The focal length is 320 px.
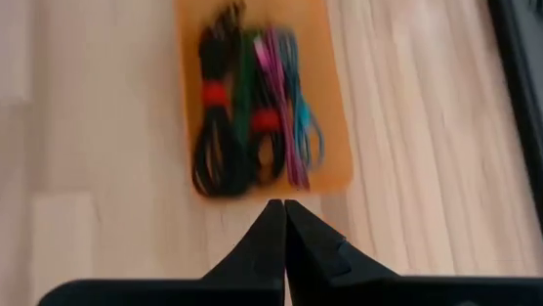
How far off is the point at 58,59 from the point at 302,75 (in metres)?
0.226

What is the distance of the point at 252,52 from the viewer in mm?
294

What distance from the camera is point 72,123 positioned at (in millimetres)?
256

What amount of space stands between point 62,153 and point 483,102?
0.462 metres

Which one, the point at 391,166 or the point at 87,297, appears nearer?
the point at 87,297

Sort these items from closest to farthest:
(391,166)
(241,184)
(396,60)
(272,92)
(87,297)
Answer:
(87,297)
(241,184)
(272,92)
(391,166)
(396,60)

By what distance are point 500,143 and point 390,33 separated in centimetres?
19.0

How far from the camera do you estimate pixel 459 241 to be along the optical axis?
0.350m

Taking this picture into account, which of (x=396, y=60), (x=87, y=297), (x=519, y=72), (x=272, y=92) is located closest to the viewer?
(x=87, y=297)

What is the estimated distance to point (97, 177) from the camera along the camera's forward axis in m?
0.253

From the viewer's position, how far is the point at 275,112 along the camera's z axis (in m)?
0.278

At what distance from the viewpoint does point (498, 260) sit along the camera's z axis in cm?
36.0

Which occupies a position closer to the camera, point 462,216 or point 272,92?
point 272,92

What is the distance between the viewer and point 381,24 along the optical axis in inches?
14.85

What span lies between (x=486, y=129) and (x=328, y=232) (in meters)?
0.401

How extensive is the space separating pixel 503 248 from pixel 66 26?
502 mm

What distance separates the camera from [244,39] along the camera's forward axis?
29.9 cm

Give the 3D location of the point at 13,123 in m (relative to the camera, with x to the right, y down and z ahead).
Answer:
(-0.208, -0.024, 0.243)

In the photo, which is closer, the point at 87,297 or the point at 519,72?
the point at 87,297

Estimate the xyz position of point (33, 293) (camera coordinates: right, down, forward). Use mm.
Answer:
(-178, 105, 224)

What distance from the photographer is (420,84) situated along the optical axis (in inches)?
14.82

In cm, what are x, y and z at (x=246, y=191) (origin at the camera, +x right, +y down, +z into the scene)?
(-2.1, 3.1, 25.8)

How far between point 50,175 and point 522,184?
0.502 metres
